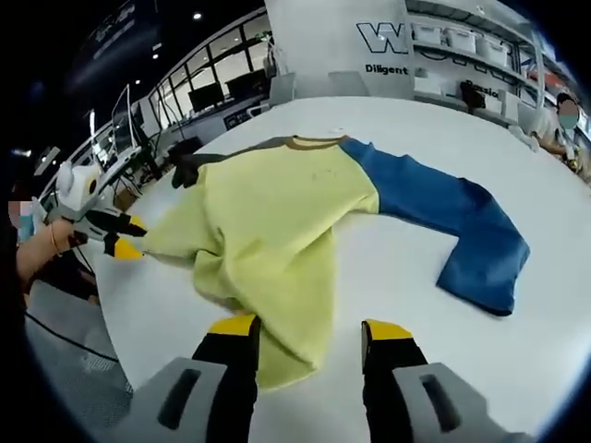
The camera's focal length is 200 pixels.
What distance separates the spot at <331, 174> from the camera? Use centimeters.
~26.3 cm
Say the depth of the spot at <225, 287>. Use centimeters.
~14.6 cm
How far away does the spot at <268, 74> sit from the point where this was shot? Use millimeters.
~1823 mm
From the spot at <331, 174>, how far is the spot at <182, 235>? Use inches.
~8.7 in
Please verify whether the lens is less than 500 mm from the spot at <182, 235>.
yes
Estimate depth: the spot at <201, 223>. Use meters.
~0.235 m
